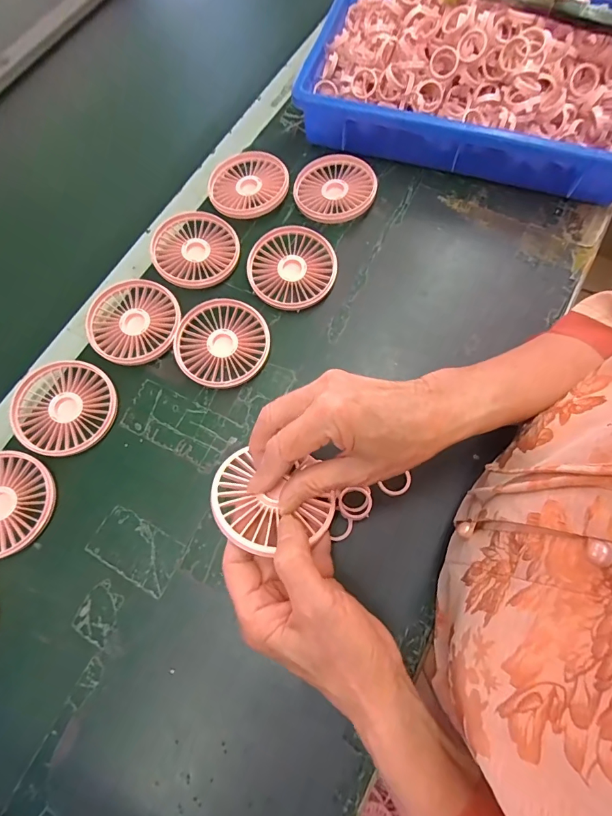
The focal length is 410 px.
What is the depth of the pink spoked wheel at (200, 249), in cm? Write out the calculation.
Opposite edges: (150, 249), (240, 249)
True span ≈ 9.3 cm
Apparent span = 240 - 150 = 90 px
Depth = focal length · true span / apparent span = 410 · 9.3 / 90 = 42.4 cm
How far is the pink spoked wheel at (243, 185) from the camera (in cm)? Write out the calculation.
Opposite edges: (207, 185), (289, 185)
True span ≈ 8.9 cm
Apparent span = 289 - 207 = 82 px
Depth = focal length · true span / apparent span = 410 · 8.9 / 82 = 44.5 cm
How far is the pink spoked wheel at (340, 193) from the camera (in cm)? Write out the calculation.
Opposite edges: (293, 189), (377, 189)
True span ≈ 9.1 cm
Apparent span = 377 - 293 = 84 px
Depth = focal length · true span / apparent span = 410 · 9.1 / 84 = 44.4 cm
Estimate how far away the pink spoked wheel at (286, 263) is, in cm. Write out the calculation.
Opposite edges: (246, 268), (338, 268)
True span ≈ 9.2 cm
Apparent span = 338 - 246 = 92 px
Depth = focal length · true span / apparent span = 410 · 9.2 / 92 = 41.0 cm
